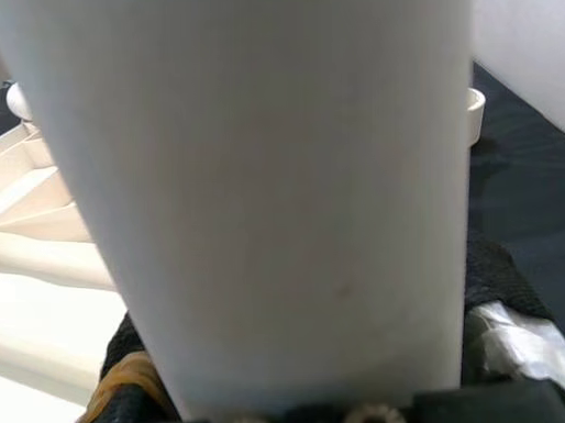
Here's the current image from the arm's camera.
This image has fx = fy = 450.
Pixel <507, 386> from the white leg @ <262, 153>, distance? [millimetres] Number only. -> 47
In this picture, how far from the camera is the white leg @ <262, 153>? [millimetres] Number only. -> 47
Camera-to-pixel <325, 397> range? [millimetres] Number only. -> 67
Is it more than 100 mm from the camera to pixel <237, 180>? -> No.
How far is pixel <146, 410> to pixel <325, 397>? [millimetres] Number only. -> 28
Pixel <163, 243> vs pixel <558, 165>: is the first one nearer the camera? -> Yes.
